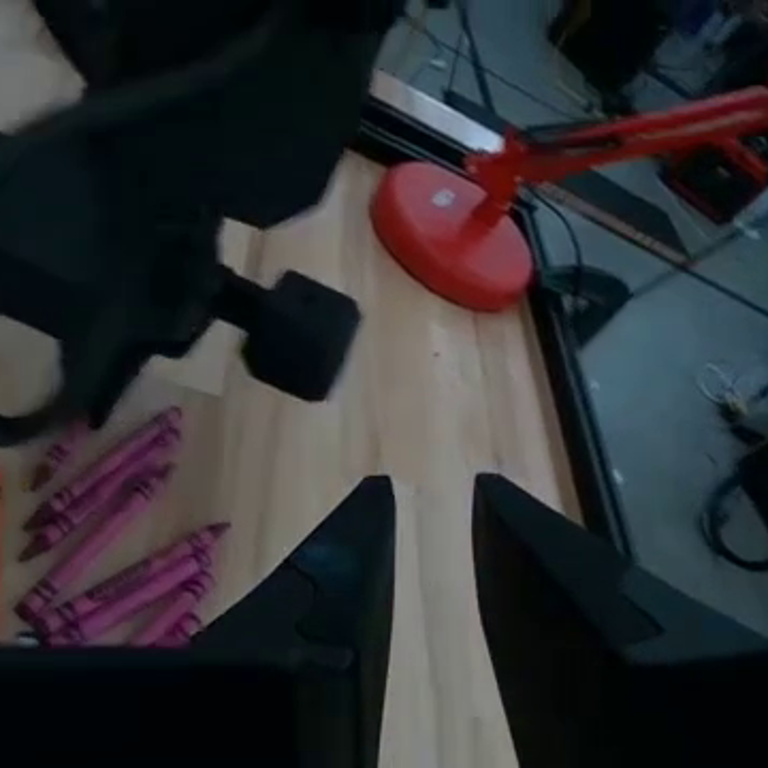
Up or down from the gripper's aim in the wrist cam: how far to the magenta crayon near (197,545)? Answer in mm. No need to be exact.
In the eye-in-hand camera, the up/down gap between the gripper's aim and the magenta crayon near (197,545) is 115 mm down.
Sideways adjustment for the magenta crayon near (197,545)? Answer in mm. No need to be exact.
To line the gripper up with the magenta crayon near (197,545), it needs to move 85 mm to the left.
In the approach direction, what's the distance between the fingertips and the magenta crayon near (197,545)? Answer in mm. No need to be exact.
The axial distance from the jaws to the magenta crayon near (197,545) is 163 mm.
